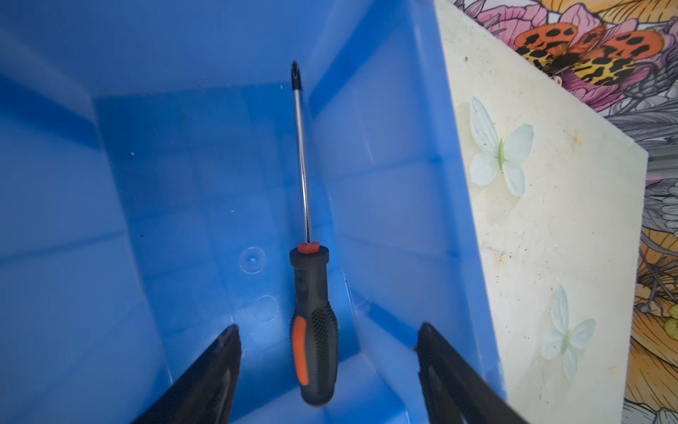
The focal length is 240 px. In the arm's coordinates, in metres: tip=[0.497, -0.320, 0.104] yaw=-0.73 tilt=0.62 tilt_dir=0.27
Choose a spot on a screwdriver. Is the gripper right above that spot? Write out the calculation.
Screwdriver: pixel (310, 271)
Going straight down, the gripper lands at: (303, 307)
Error right in the picture: about 0.003 m
Error up in the picture: about 0.019 m
Picture right, in the arm's axes = (cos(yaw), sin(yaw)) = (cos(-0.73), sin(-0.73)) = (0.745, -0.667)
Picture up, in the arm's axes = (-sin(yaw), cos(yaw)) = (0.667, 0.745)
Move = error right * picture right + error up * picture up = 0.003 * (0.745, -0.667) + 0.019 * (0.667, 0.745) = (0.015, 0.012) m
Target = tip + move = (0.497, -0.320) + (0.015, 0.012) = (0.512, -0.308) m
Length of the move = sqrt(0.015^2 + 0.012^2) = 0.019 m
Lined up (within 0.02 m)? 0.019 < 0.02, so yes
